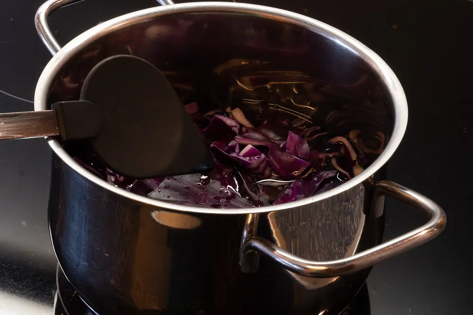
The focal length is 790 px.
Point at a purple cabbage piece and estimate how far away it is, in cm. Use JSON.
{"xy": [303, 187], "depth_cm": 44.1}
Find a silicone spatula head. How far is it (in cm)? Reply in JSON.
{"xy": [142, 121], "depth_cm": 42.3}
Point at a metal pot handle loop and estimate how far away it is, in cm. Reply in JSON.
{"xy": [366, 254], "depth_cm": 32.2}
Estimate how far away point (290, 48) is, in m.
0.47
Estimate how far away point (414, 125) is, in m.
0.51
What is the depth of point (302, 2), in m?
0.60
